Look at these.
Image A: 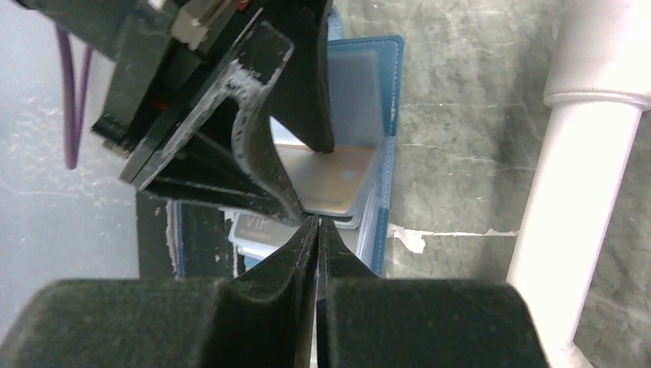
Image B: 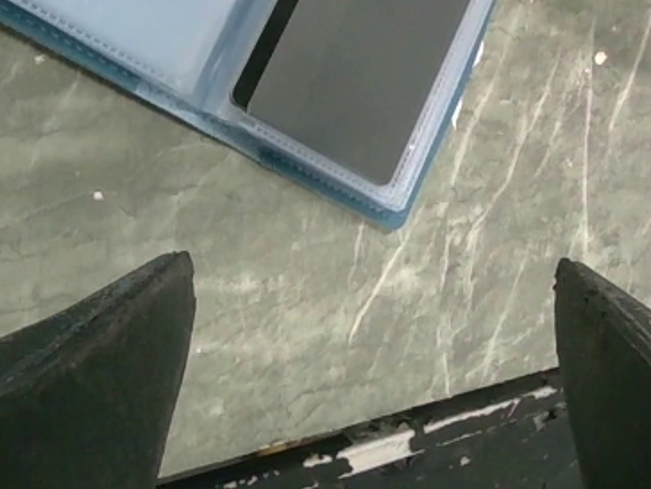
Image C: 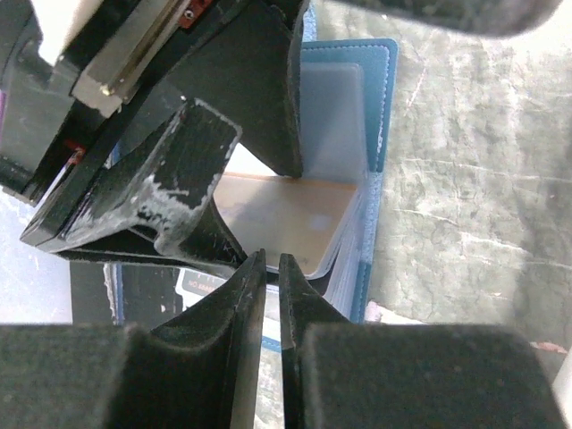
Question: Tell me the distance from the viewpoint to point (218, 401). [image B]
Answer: The camera is 23.5 cm from point (218, 401).

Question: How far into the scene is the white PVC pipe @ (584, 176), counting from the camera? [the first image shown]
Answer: The white PVC pipe @ (584, 176) sits about 11.0 cm away.

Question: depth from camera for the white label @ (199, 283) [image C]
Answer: Looks like 23.5 cm.

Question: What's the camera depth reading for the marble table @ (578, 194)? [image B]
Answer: Somewhere near 31.9 cm.

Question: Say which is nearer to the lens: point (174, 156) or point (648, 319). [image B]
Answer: point (648, 319)

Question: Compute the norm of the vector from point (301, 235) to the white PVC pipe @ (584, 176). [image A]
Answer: I get 9.7 cm.

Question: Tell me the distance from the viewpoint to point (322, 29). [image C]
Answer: That's 18.8 cm.

